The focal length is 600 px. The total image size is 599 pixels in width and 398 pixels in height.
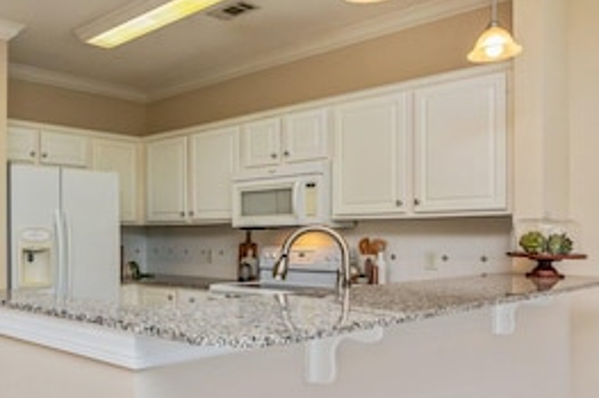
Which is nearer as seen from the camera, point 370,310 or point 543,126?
point 370,310

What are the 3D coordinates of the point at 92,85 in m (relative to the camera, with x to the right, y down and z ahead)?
(-1.86, -1.02, 5.12)

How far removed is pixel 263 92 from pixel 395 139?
1.47m

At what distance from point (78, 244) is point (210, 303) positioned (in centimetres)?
283

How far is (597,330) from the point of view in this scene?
11.7 ft

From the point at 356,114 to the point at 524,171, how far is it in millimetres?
1049

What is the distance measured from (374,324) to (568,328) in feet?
8.23

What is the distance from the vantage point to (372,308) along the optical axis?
1632 millimetres

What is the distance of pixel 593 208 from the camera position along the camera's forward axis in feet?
11.6

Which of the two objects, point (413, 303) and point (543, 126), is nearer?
point (413, 303)

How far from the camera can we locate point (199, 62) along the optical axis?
4907 millimetres

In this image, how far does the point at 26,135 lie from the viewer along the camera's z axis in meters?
4.16

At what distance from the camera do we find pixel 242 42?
14.8 ft

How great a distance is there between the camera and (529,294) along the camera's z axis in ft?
7.69

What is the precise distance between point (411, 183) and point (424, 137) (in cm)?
27

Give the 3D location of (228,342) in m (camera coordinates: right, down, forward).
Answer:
(-0.13, 0.25, 1.02)

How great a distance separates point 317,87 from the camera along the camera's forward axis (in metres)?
4.60

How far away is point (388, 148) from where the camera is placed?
385 cm

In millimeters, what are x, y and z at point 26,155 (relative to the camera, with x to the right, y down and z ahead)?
(-2039, -330, 4148)

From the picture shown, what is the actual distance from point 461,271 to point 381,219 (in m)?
0.56
